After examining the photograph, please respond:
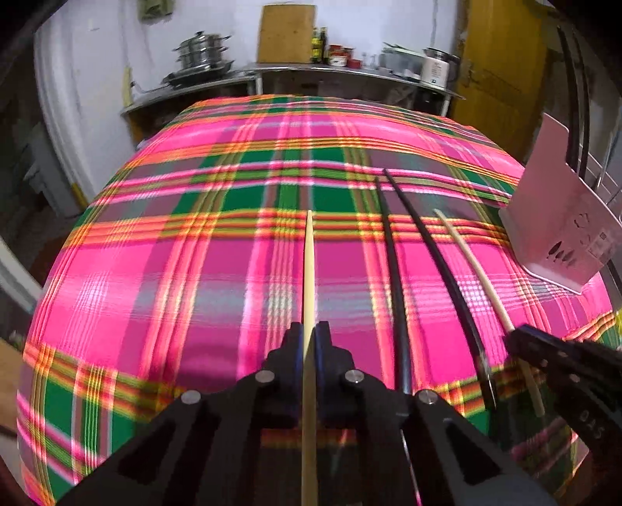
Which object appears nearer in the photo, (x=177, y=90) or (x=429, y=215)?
(x=429, y=215)

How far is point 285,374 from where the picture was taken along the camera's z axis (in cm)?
8.2

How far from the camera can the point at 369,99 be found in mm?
1207

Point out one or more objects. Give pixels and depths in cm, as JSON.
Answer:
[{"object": "pale chopstick", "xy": [308, 265], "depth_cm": 15.1}, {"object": "plaid tablecloth", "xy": [194, 272], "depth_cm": 14.7}]

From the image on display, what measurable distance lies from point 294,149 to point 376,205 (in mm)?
123

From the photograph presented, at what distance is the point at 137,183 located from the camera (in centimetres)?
21.6

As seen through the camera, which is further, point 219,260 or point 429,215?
point 429,215

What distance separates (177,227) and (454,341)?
21.7 centimetres

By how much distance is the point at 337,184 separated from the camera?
210 millimetres

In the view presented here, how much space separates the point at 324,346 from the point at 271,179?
0.166 m

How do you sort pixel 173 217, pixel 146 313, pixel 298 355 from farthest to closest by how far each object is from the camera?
1. pixel 173 217
2. pixel 146 313
3. pixel 298 355

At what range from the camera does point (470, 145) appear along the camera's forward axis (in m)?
0.337

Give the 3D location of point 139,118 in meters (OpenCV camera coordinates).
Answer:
(-0.913, -0.810, 0.872)

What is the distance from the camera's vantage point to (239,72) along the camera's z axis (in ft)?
2.736

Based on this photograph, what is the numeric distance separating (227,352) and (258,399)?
5.4cm

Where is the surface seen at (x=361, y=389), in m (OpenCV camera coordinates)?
(0.018, 0.041, 0.071)

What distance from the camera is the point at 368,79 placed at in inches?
43.44

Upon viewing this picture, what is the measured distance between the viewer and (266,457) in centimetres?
8.6
